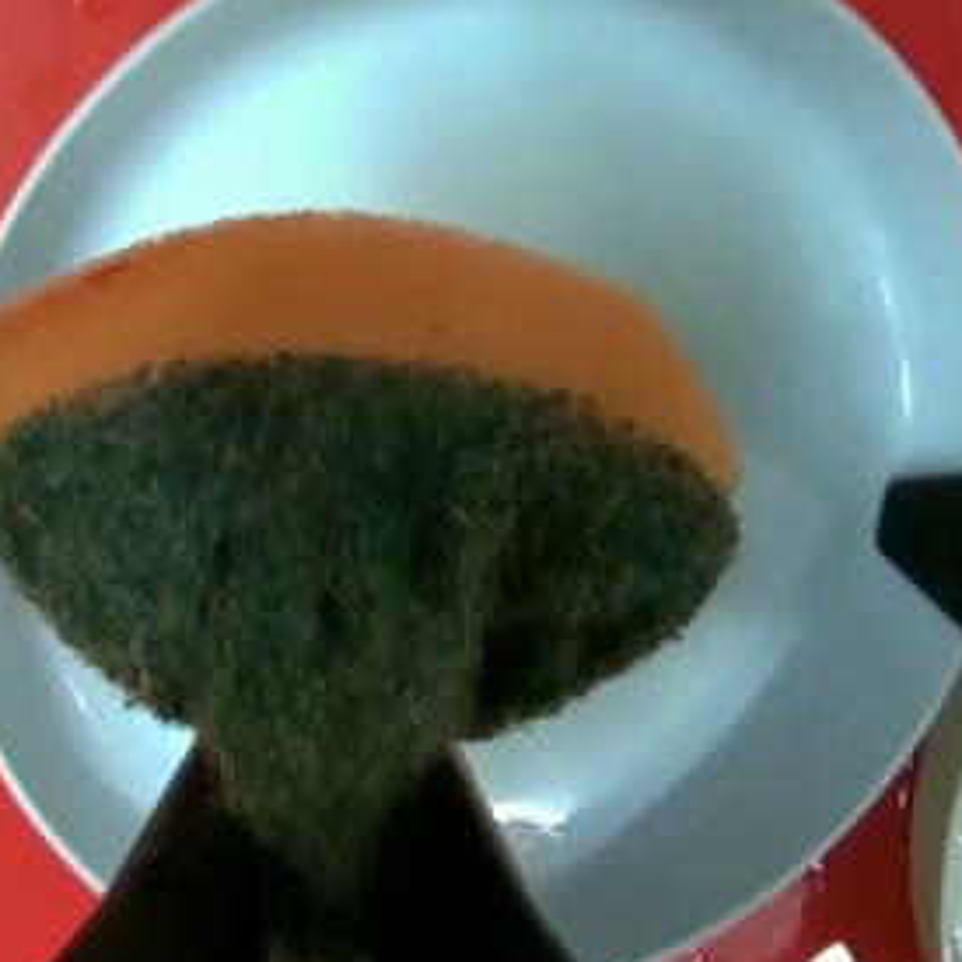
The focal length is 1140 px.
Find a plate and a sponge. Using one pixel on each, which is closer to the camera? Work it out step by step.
Plate: pixel (540, 68), depth ≈ 19.1 cm
Sponge: pixel (344, 456), depth ≈ 7.6 cm
Comparison: 7.6 < 19.1
Answer: sponge
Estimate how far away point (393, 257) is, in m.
0.086
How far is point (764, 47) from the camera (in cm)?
19.1
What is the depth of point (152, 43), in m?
0.173
